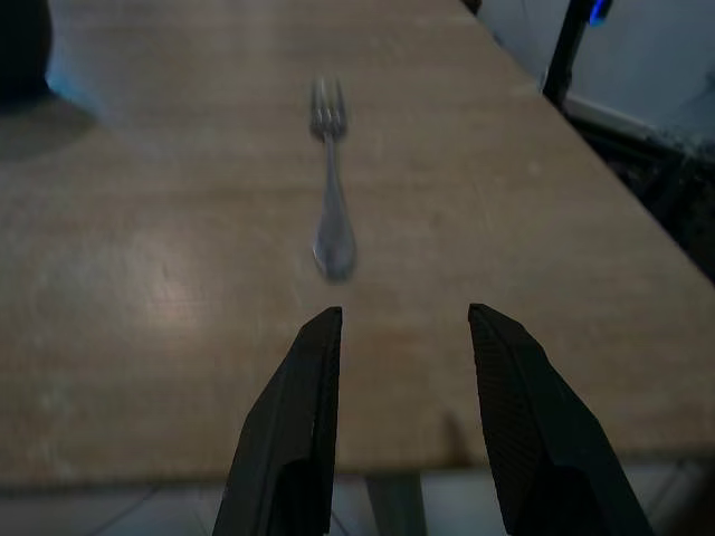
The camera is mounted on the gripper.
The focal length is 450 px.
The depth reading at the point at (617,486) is six centimetres.
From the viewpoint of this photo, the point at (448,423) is sixteen centimetres away.
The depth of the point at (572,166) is twenty-eight centimetres.
